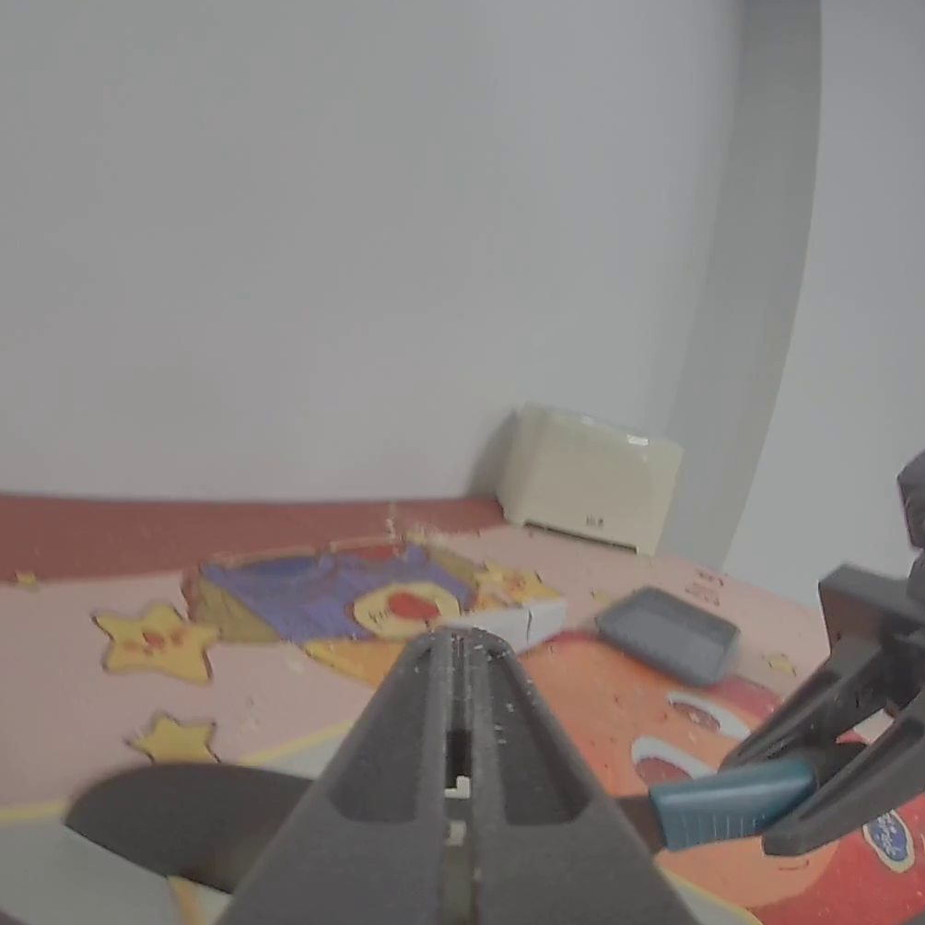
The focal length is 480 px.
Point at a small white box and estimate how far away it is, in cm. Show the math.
Location: (580, 476)
Endpoints: (574, 536), (602, 423)
Apparent span = sqrt((602 - 574)**2 + (536 - 423)**2) = 116 px
Physical span ~ 15.6 cm
Distance = focal length * physical span / apparent span = 480 * 15.6 / 116 = 64.6 cm
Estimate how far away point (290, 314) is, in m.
0.417
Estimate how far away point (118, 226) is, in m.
0.293
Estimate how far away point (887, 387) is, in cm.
91.8
